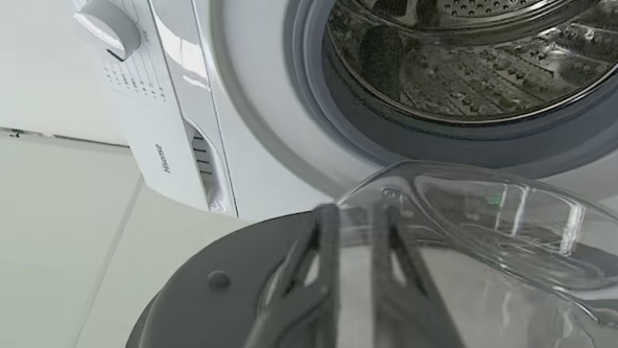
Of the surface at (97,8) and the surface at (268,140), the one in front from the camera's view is the surface at (97,8).
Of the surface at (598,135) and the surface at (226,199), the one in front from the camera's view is the surface at (598,135).
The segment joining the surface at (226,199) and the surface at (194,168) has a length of 6.1 cm.
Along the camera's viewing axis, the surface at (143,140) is 60.5 cm out.
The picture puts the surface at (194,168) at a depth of 62.1 cm.
